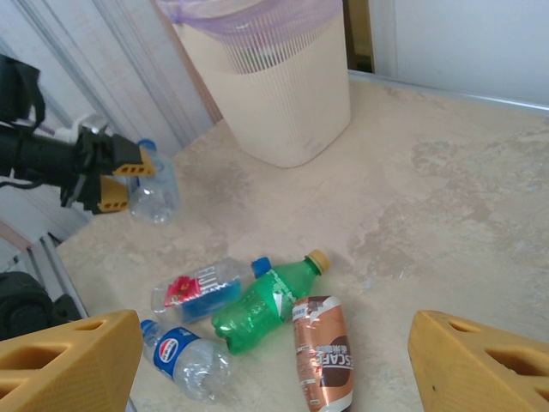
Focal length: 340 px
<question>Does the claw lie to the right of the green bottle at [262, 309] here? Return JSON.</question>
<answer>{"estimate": true}</answer>
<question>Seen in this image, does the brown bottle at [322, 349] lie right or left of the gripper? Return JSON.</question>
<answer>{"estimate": "right"}</answer>
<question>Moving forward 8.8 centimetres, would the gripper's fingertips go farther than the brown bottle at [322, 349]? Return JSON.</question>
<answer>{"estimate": false}</answer>
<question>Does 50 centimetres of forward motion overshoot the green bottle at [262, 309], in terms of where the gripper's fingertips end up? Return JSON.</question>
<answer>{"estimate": true}</answer>
